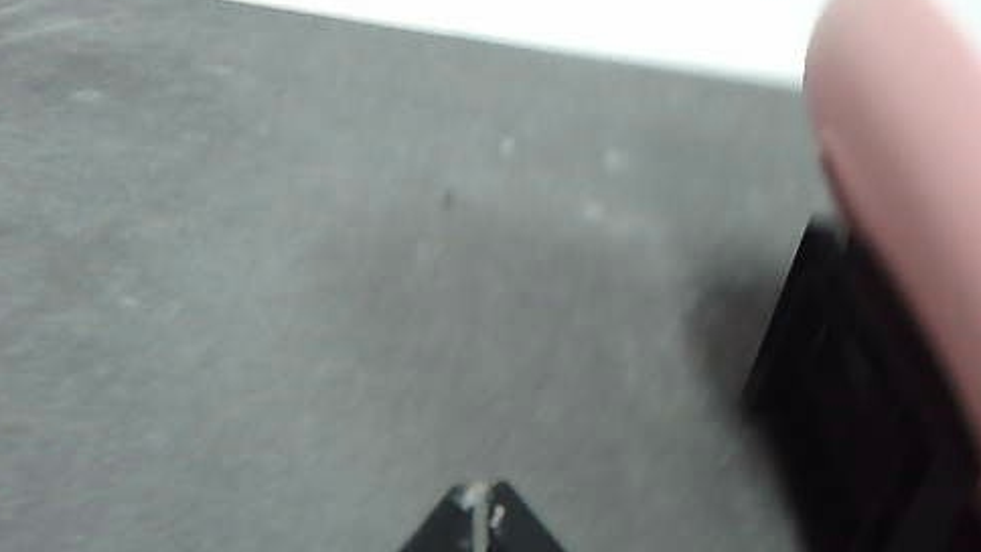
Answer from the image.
1. Distance of the pink plate @ x=973, y=272 from the gripper fingertips in cm? A rough figure will do.
13 cm
2. Should the end effector go left or right so it's aligned with the black rack @ x=862, y=455?
right
3. Ignoring left-right and up-down, how far ahead of the fingers along the tool axis is the black rack @ x=862, y=455 in cm? A rough figure will do.
13 cm
